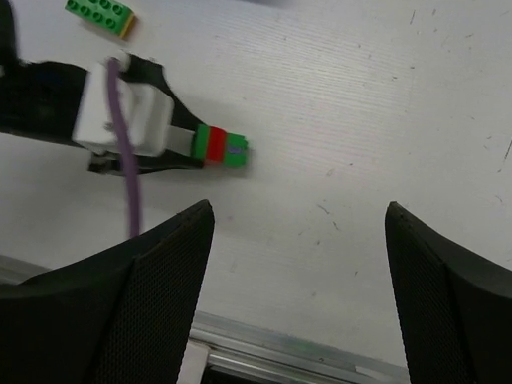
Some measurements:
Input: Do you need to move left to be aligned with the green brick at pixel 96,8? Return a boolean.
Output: true
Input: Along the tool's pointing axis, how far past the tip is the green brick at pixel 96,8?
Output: 0.31 m
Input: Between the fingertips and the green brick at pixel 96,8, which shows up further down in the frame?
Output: the fingertips
